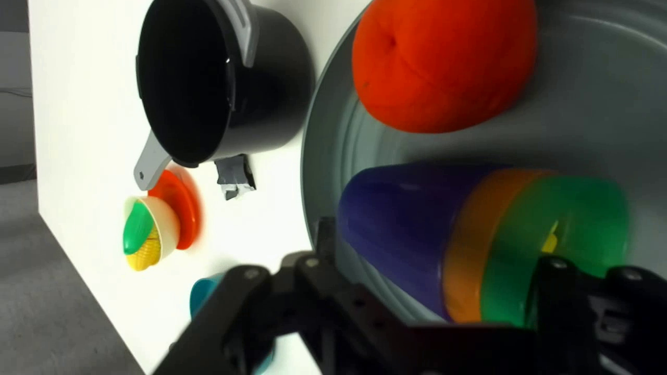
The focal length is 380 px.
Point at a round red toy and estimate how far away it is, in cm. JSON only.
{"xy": [442, 62], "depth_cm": 14.4}
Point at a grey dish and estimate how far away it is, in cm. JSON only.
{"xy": [589, 130], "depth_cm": 18.0}
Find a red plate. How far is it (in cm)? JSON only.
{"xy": [185, 203], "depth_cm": 41.8}
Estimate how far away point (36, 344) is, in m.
1.037
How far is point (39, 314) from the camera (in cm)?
110.5
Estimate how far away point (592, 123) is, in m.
0.179
